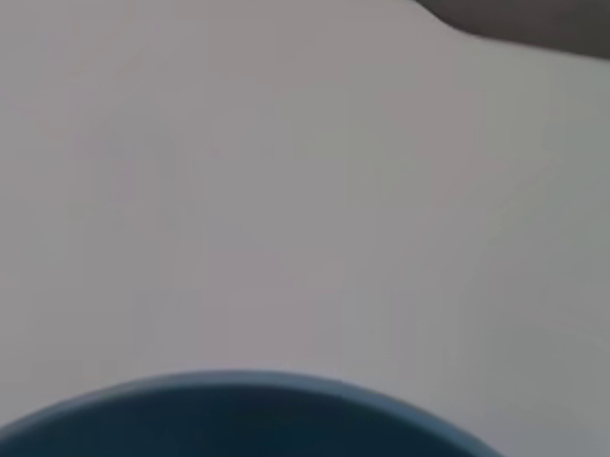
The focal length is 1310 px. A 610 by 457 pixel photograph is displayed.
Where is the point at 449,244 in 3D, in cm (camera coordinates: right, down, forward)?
(5.4, 0.6, 49.1)

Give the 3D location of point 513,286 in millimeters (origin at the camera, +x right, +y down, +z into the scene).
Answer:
(74, 20, 468)

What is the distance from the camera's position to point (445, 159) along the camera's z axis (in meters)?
0.532

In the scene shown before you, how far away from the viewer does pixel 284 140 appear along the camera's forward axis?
0.561 meters

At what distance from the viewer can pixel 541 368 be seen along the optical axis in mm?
435

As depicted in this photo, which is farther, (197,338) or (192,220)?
(192,220)

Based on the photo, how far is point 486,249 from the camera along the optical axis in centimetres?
48.5

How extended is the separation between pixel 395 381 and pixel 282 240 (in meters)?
0.091

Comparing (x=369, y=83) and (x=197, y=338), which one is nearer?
(x=197, y=338)

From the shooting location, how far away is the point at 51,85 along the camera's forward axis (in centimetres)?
62.5

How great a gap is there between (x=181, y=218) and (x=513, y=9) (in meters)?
0.193

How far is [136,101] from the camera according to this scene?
603mm

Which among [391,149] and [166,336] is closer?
[166,336]

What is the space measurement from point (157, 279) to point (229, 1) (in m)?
0.214

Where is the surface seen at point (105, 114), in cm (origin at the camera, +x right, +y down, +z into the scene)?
(-9.0, -5.2, 59.8)

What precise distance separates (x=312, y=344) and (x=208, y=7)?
26.1 cm

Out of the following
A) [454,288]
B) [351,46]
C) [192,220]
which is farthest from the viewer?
[351,46]

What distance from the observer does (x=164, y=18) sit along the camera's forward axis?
26.05 inches

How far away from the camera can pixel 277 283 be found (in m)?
0.488

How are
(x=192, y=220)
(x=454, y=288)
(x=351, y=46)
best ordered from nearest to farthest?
(x=454, y=288) < (x=192, y=220) < (x=351, y=46)

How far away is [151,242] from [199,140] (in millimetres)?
69

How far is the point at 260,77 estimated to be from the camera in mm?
604

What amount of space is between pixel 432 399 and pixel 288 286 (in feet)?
0.261
